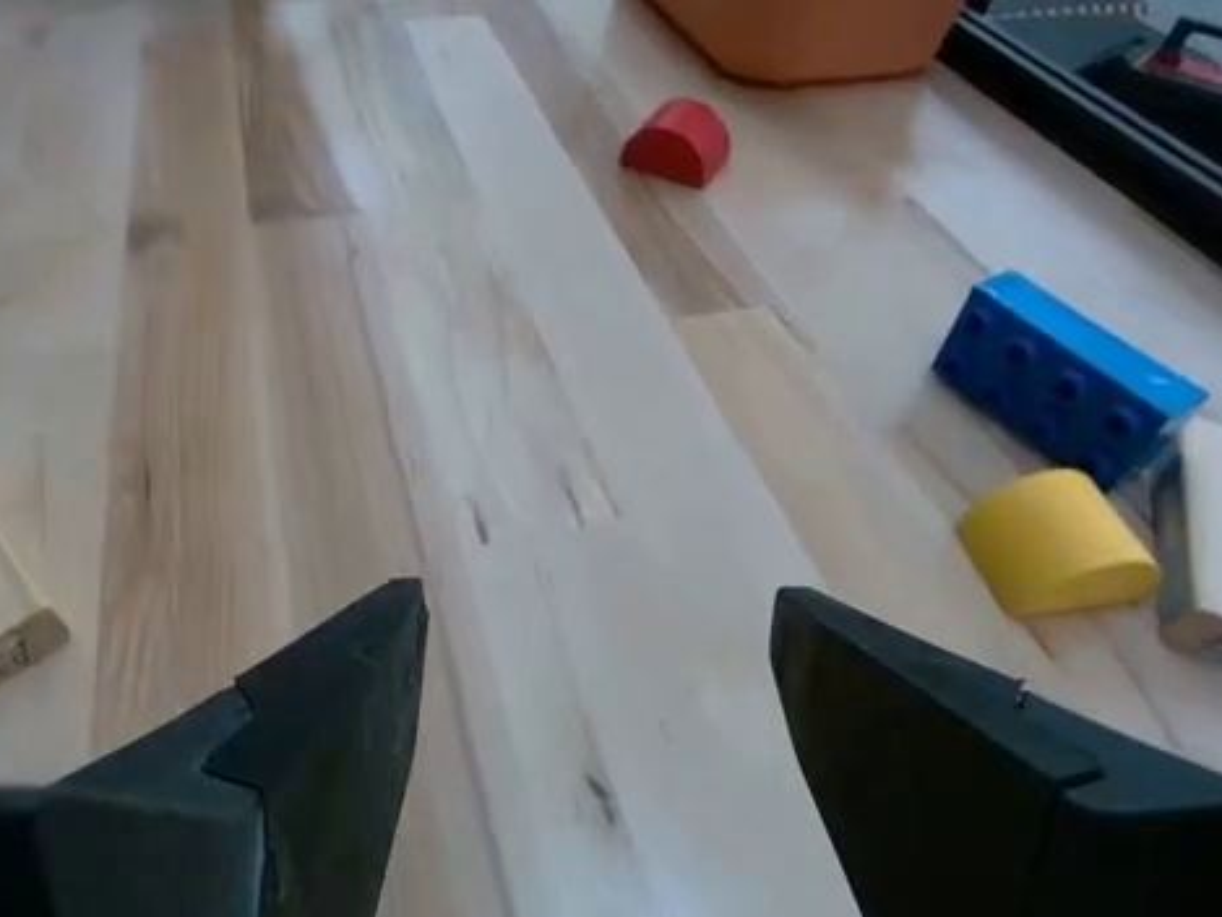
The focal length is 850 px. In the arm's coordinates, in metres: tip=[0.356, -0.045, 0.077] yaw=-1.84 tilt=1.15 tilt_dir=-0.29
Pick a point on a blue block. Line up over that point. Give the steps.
Blue block: at (1072, 389)
Going straight down, the gripper lands at: (565, 863)
Offset right in the picture ≈ 0.144 m
Offset up in the picture ≈ 0.120 m
Picture right, in the arm's axes = (cos(yaw), sin(yaw)) = (cos(-1.84), sin(-1.84)) = (-0.266, -0.964)
Picture up, in the arm's axes = (-sin(yaw), cos(yaw)) = (0.964, -0.266)
Move = offset right × picture right + offset up × picture up = 0.144 × (-0.266, -0.964) + 0.120 × (0.964, -0.266) = (0.077, -0.171) m
New position = tip + move = (0.356, -0.045) + (0.077, -0.171) = (0.433, -0.216) m
Length of the move = √(0.077² + (-0.171)²) = 0.188 m
Lined up before the move (within 0.02 m)? 0.188 ≥ 0.02, so no
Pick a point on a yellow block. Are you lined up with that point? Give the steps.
Yellow block: at (1061, 558)
Going straight down, the gripper lands at: (565, 863)
Offset right in the picture ≈ 0.123 m
Offset up in the picture ≈ 0.067 m
Picture right, in the arm's axes = (cos(yaw), sin(yaw)) = (cos(-1.84), sin(-1.84)) = (-0.266, -0.964)
Picture up, in the arm's axes = (-sin(yaw), cos(yaw)) = (0.964, -0.266)
Move = offset right × picture right + offset up × picture up = 0.123 × (-0.266, -0.964) + 0.067 × (0.964, -0.266) = (0.032, -0.136) m
New position = tip + move = (0.356, -0.045) + (0.032, -0.136) = (0.388, -0.181) m
Length of the move = √(0.032² + (-0.136)²) = 0.140 m
Lined up (within 0.02 m)? 0.140 ≥ 0.02, so no
